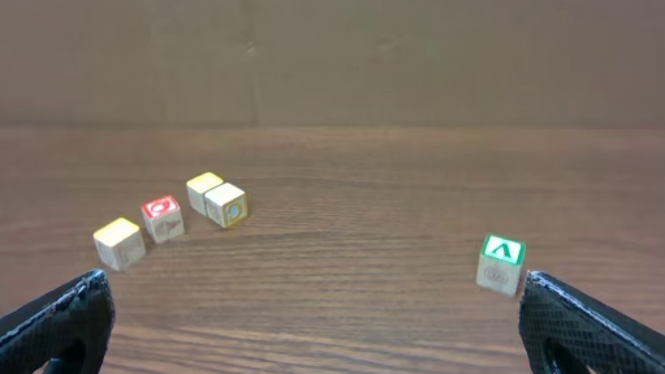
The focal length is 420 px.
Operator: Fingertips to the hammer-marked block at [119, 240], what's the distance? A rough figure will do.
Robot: Approx. 33 cm
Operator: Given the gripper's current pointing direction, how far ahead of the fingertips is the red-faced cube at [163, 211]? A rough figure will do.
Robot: Approx. 26 cm
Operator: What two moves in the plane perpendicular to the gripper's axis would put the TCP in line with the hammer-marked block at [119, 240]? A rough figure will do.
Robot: Left: 17 cm; down: 16 cm
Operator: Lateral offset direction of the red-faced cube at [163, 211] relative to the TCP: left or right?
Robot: Left
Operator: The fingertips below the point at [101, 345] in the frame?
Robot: No
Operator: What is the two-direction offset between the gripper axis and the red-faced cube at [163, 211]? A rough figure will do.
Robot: Left: 15 cm; down: 16 cm
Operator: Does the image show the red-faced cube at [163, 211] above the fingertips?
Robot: Yes
